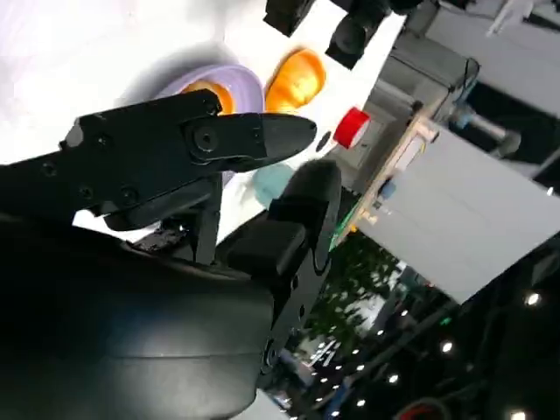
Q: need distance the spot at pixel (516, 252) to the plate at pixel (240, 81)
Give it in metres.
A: 2.41
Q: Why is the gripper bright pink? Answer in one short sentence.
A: The gripper is black, not pink.
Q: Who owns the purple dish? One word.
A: Unknown
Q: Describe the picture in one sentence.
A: A black robotic gripper reaches over a white table holding a purple dish and some small colorful objects, with a tilted view of a large indoor space behind it.
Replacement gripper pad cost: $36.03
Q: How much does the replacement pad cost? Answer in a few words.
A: $36.03
